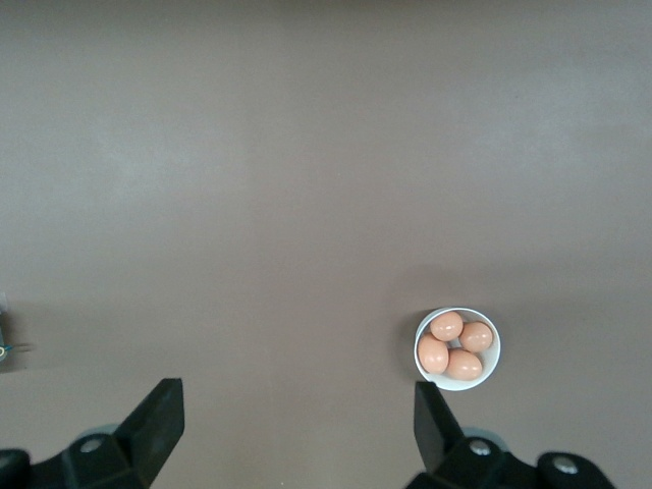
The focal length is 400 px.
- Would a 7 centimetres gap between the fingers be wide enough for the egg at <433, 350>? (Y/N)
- Y
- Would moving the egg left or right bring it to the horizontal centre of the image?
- Left
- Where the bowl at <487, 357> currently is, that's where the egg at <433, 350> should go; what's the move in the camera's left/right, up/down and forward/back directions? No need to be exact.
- Right 8 centimetres, then down 1 centimetre, then forward 2 centimetres
